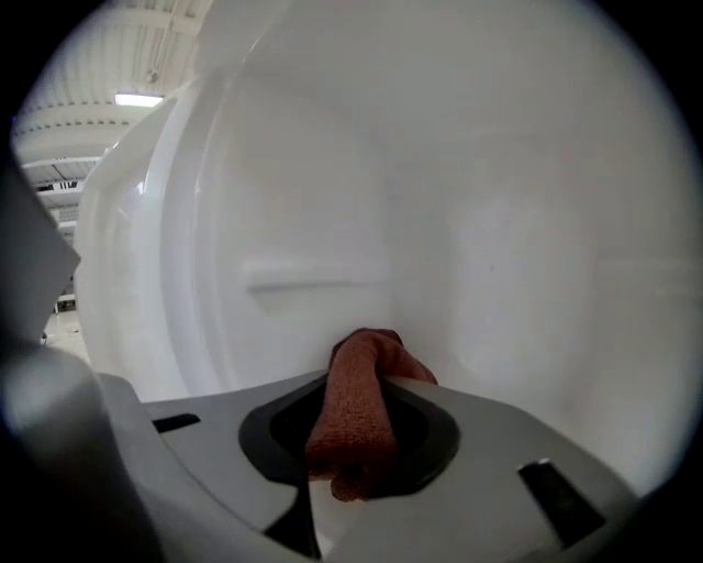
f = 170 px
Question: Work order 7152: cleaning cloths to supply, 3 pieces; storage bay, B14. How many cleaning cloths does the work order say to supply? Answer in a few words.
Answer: 3 pieces

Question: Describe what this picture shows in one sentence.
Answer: A grey gripper holds a reddish-brown cloth close to a smooth, glossy white surface, with part of an indoor ceiling and a light visible at the upper left.

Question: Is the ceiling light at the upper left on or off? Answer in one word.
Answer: On

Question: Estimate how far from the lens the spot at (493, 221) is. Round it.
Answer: About 11 cm.

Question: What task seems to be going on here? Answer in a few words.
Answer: Gripping a reddish-brown cloth

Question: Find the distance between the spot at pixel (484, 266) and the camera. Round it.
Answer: About 12 cm.

